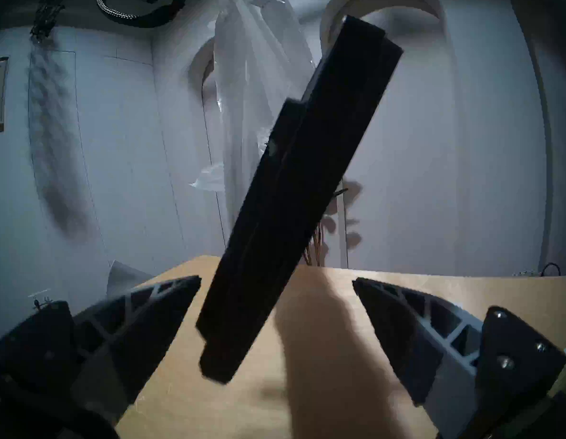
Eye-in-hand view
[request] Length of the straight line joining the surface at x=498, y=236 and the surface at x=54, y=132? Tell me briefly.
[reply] The straight-line distance between the surface at x=498, y=236 and the surface at x=54, y=132 is 3.078 m.
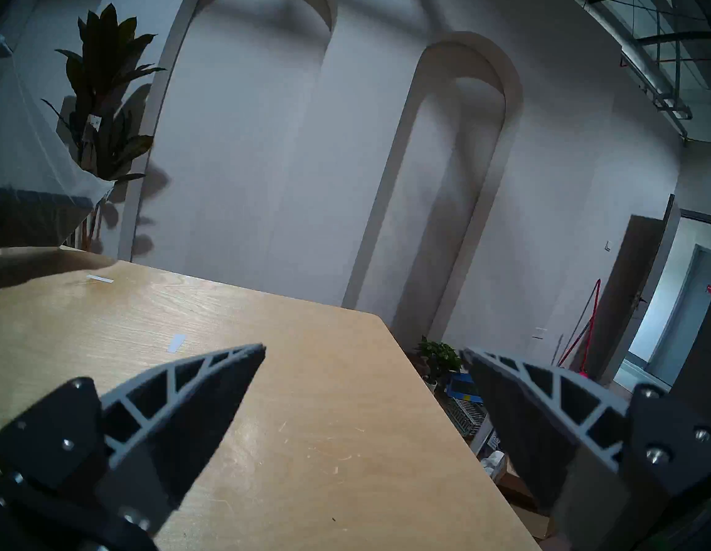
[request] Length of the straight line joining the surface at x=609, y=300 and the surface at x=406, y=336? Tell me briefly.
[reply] The straight-line distance between the surface at x=609, y=300 and the surface at x=406, y=336 is 2.279 m.
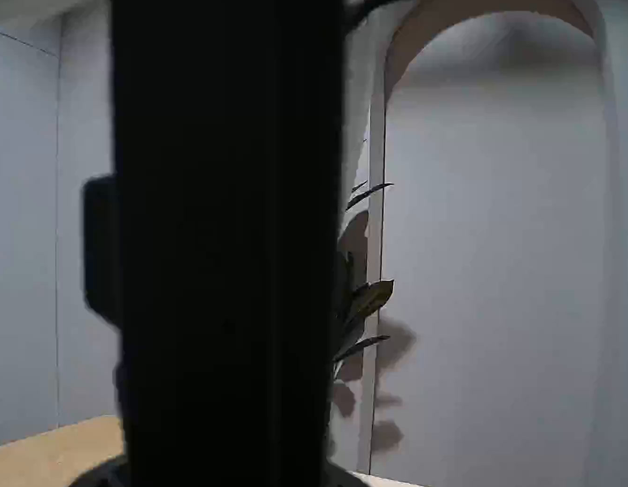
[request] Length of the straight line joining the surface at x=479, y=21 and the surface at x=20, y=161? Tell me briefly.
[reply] The straight-line distance between the surface at x=479, y=21 and the surface at x=20, y=161 is 2.154 m.
